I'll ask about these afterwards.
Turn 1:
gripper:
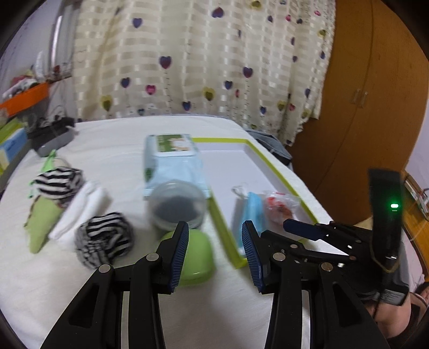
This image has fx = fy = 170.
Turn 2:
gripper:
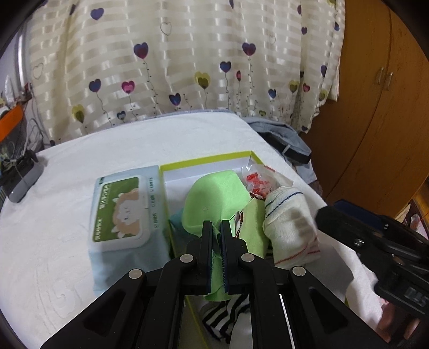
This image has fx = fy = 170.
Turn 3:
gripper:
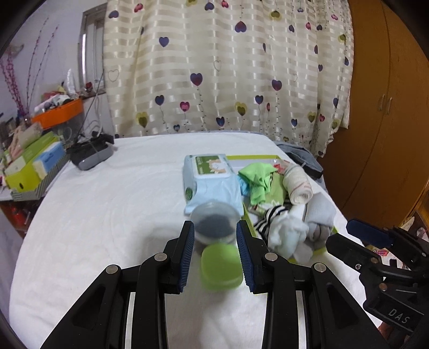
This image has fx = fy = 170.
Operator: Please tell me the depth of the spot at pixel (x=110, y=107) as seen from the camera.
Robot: about 51.7 centimetres
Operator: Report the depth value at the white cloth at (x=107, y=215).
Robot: about 27.3 centimetres
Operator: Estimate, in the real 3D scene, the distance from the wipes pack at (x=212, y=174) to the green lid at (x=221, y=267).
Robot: about 15.3 centimetres
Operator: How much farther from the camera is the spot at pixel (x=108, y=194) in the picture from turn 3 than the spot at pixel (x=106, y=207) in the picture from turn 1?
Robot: 10.1 centimetres
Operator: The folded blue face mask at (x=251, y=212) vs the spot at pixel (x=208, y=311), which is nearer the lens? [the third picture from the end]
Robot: the spot at pixel (x=208, y=311)
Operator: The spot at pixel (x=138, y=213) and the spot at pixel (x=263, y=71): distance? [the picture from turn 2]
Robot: about 73.9 centimetres
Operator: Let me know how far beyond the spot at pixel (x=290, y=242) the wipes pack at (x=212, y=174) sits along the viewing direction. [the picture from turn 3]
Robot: about 8.3 centimetres
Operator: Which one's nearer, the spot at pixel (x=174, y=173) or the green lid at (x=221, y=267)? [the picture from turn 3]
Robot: the green lid at (x=221, y=267)
